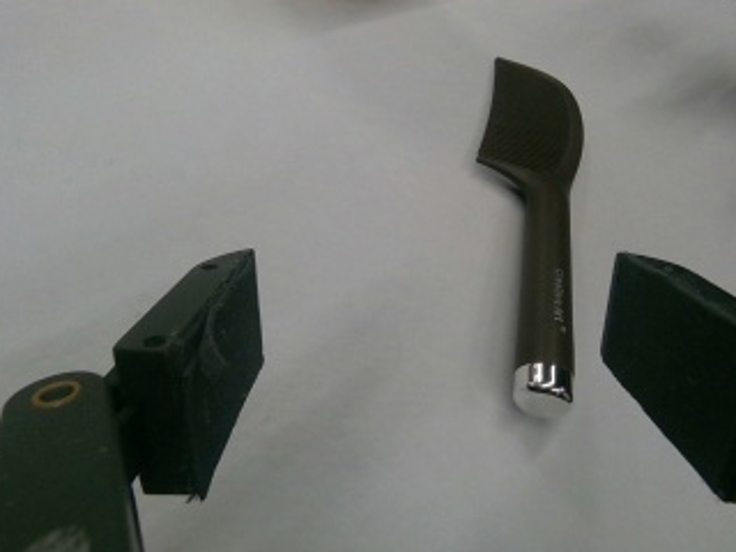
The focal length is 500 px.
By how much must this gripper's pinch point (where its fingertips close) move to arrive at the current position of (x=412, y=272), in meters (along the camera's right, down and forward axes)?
(0.004, -0.008, 0.081)

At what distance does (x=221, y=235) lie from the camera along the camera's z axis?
182mm

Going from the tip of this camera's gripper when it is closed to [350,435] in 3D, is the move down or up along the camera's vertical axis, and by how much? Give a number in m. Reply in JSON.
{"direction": "down", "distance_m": 0.043}

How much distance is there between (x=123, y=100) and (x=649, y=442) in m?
0.245

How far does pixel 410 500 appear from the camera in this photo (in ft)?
0.481

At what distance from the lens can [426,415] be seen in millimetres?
162

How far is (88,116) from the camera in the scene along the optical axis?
19.8 cm

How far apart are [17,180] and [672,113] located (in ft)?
1.154

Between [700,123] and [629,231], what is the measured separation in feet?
0.454

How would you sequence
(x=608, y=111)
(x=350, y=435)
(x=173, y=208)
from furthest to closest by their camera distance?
(x=608, y=111) → (x=173, y=208) → (x=350, y=435)

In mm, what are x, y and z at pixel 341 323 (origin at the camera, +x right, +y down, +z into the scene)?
(-9, 16, 174)

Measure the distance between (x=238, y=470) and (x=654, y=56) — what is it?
0.383 m

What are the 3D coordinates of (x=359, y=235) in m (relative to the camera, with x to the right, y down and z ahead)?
(-0.003, -0.016, 0.197)

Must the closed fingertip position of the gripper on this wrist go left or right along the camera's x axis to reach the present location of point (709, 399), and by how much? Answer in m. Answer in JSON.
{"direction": "right", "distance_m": 0.040}

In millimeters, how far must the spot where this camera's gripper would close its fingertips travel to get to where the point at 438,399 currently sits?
65

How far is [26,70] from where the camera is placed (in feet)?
0.667

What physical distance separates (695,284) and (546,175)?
0.513 ft

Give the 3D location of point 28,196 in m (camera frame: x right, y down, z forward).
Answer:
(-0.117, -0.027, 0.172)

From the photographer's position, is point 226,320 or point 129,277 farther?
point 129,277

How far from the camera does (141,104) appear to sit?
20.8 centimetres

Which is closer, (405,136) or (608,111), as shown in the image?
(405,136)

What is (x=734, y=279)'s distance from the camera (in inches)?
9.28

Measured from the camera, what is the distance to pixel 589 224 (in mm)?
233

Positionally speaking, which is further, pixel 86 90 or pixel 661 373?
pixel 86 90

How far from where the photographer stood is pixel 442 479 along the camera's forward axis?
0.152 meters

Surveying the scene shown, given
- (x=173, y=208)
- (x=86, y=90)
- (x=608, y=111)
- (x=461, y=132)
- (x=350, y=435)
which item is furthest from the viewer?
(x=608, y=111)

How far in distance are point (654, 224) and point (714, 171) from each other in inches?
3.14
